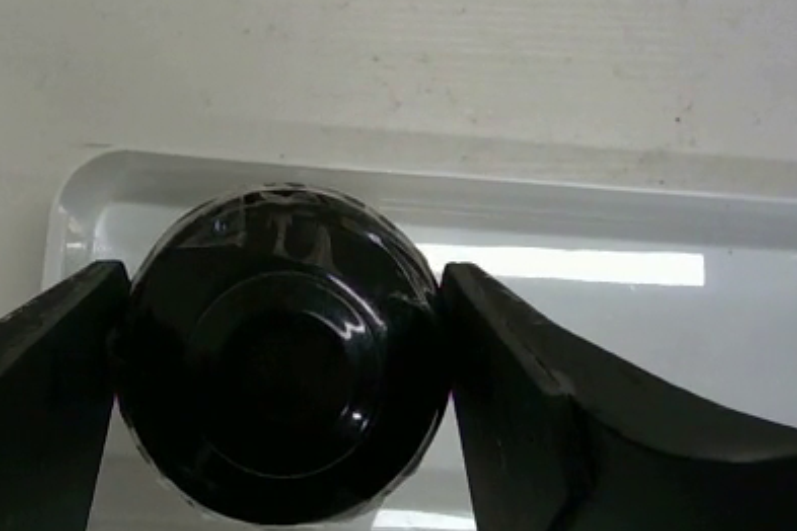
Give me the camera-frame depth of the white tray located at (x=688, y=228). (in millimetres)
approximately 247 mm
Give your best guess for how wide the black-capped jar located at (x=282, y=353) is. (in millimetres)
approximately 54 mm
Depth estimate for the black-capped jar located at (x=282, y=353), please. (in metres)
approximately 0.120 m
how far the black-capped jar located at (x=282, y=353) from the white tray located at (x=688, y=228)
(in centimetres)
approximately 17.8 cm
